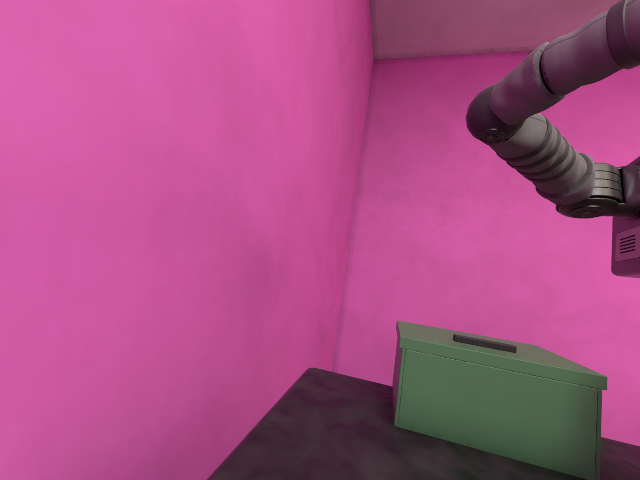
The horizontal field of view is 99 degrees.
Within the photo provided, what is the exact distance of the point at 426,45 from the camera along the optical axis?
2.387 m

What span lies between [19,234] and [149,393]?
330 millimetres

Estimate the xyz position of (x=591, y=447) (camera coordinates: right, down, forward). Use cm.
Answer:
(27.7, 21.1, 27.8)

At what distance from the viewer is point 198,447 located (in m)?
0.625

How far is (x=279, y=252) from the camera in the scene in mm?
950

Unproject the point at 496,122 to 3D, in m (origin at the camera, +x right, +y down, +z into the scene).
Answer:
(0.304, -0.202, 0.470)

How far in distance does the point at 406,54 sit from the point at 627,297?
8.444 feet

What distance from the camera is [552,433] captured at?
0.288 meters

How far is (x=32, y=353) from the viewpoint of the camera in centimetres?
30.7

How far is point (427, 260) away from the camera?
2.255m

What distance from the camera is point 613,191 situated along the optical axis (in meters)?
0.593

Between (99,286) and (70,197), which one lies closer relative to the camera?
(70,197)

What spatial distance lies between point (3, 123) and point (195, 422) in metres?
0.618

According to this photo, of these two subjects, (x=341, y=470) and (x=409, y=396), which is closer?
(x=341, y=470)

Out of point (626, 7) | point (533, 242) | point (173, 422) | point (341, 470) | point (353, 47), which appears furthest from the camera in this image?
point (533, 242)

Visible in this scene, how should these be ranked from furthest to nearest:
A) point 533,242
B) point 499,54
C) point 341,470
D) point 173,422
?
point 499,54 → point 533,242 → point 173,422 → point 341,470

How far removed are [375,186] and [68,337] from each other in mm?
2336

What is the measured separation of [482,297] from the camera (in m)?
2.121

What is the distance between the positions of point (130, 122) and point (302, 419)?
17.79 inches

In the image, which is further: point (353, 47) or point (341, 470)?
point (353, 47)

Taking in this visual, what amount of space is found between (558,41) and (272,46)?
645 mm

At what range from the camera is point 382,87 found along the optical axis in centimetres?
256.3

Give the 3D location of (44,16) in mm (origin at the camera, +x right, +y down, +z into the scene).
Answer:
(-287, -233, 285)
